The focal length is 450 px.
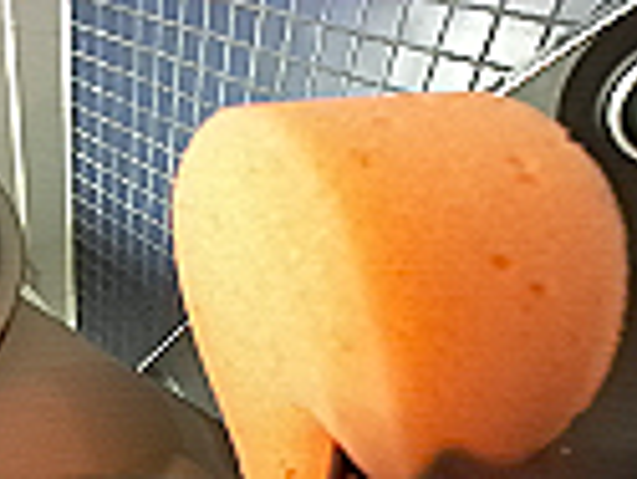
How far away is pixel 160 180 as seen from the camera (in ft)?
2.780

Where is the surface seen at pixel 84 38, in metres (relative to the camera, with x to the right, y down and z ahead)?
(-0.456, -0.392, 0.856)

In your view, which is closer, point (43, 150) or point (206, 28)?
point (206, 28)

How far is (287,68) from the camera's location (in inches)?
24.56

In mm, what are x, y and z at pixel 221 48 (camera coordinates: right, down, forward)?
(-149, -293, 681)

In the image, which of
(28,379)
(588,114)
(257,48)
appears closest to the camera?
(28,379)

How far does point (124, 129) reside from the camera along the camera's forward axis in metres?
0.862

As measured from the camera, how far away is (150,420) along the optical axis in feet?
0.616

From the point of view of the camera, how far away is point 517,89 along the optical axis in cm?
24.7

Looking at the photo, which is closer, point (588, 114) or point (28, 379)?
point (28, 379)

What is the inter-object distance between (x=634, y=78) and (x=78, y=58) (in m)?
0.965

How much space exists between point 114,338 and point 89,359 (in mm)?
1032

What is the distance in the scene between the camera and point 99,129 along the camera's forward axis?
2.983ft

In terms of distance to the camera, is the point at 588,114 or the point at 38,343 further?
the point at 588,114

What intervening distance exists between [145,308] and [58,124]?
1.440 ft

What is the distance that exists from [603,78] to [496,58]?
0.926 feet

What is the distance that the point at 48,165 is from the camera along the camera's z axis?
3.169 ft

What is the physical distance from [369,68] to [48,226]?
864 mm

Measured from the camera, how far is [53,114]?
0.926m

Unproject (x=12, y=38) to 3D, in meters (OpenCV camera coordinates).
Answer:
(-0.566, -0.373, 0.809)

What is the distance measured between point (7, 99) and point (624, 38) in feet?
3.285

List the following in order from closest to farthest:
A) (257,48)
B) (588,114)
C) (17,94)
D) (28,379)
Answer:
1. (28,379)
2. (588,114)
3. (257,48)
4. (17,94)

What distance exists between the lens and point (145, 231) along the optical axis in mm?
916
